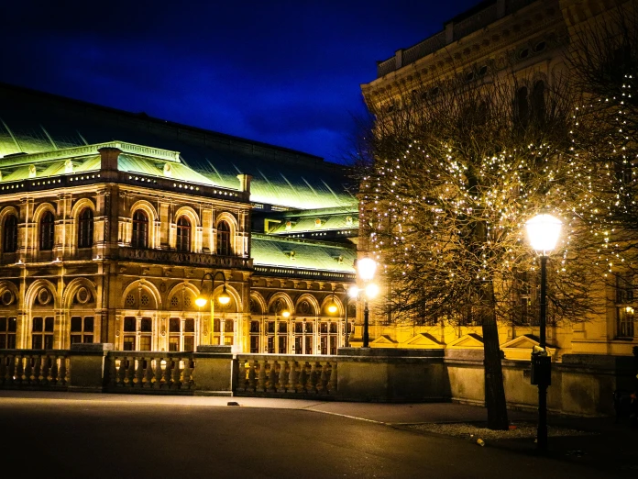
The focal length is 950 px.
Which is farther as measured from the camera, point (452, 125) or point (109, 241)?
point (109, 241)

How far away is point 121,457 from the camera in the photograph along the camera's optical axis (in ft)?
48.8

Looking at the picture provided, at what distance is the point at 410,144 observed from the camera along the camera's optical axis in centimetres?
2456

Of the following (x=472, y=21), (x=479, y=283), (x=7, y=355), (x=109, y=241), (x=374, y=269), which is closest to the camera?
(x=479, y=283)

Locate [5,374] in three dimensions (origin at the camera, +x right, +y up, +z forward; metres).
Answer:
(-10.18, -4.40, 30.89)

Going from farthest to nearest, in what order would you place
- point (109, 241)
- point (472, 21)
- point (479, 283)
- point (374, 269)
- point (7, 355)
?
1. point (109, 241)
2. point (472, 21)
3. point (7, 355)
4. point (374, 269)
5. point (479, 283)

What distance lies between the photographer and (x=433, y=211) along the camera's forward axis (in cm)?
2268

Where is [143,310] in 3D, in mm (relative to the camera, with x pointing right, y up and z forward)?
(-11834, -4789, 64164)

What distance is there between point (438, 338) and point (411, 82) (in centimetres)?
1176

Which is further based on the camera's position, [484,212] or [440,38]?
[440,38]

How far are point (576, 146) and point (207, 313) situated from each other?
48341 millimetres

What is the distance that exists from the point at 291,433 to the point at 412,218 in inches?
279

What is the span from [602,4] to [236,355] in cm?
1646

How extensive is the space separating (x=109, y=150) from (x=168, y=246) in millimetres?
7952

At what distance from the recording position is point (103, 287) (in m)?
61.8

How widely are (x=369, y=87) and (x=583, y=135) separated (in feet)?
78.6

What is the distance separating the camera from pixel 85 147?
66.2m

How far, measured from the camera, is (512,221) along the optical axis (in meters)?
22.1

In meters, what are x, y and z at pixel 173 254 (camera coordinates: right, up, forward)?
(-10.07, -1.05, 66.00)

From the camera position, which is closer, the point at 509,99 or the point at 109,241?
the point at 509,99

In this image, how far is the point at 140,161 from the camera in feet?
219

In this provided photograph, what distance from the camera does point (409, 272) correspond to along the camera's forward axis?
23.4 m

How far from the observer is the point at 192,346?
223 ft
